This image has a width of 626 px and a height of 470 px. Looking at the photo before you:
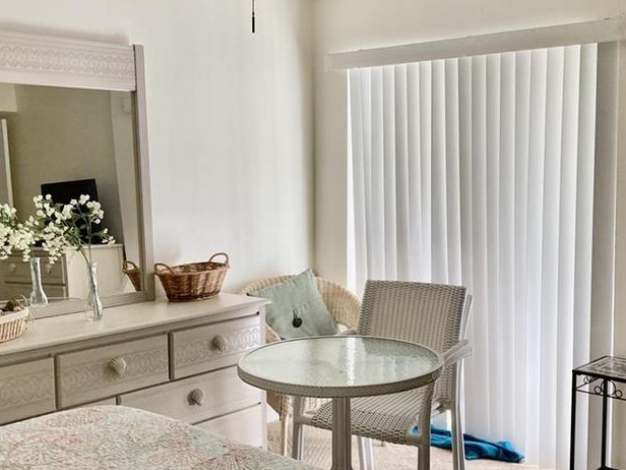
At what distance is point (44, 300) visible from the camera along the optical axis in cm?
326

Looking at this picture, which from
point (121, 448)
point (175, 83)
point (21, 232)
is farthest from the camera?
point (175, 83)

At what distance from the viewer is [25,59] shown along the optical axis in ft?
10.5

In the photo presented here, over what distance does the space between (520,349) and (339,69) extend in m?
1.82

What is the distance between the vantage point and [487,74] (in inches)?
145

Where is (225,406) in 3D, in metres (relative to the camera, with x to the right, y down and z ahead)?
(-0.39, 0.76, 3.47)

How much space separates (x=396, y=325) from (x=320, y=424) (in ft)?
2.11

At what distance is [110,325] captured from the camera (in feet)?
10.2

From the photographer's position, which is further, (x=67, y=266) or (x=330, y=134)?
(x=330, y=134)

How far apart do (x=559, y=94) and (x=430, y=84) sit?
0.73 metres

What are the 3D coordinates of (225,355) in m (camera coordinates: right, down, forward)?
(-0.39, 0.54, 3.45)

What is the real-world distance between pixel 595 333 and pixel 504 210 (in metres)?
0.72

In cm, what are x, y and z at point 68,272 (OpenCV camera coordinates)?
(-104, 16, 335)

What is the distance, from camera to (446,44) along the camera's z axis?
374 cm

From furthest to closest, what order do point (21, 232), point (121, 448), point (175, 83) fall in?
point (175, 83)
point (21, 232)
point (121, 448)

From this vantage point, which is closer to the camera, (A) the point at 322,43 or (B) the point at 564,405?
(B) the point at 564,405

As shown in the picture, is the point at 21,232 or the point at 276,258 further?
the point at 276,258

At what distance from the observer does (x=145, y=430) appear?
2.07 metres

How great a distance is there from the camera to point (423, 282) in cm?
383

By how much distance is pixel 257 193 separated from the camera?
4.21 m

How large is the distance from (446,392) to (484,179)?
1145 millimetres

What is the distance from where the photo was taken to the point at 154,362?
10.5 feet

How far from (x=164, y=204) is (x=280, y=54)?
1133 millimetres
